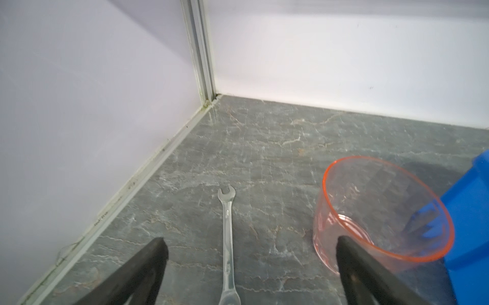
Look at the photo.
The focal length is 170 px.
<question>Can you see if the steel wrench at x=227, y=238 is left of the fingertips? Answer yes or no.</question>
<answer>Yes.</answer>
<question>Please estimate how far the steel wrench at x=227, y=238 lies ahead of the gripper tips along its pointing axis. Report lengths in cm.</question>
<answer>7.6</answer>
